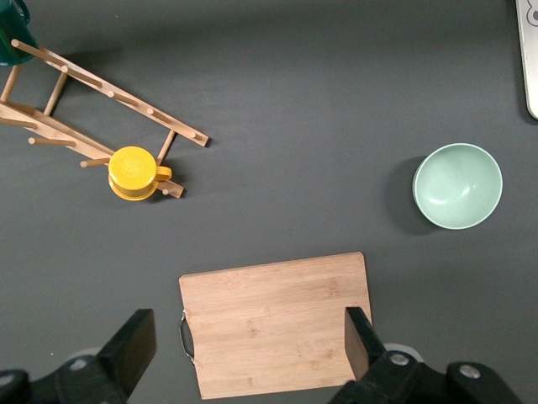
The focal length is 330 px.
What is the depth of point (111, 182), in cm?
51.8
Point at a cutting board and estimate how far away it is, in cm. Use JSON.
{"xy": [277, 323], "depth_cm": 58.6}
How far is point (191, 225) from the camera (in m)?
0.588
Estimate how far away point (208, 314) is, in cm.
59.1
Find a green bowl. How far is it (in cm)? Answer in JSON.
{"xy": [458, 186], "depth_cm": 54.8}
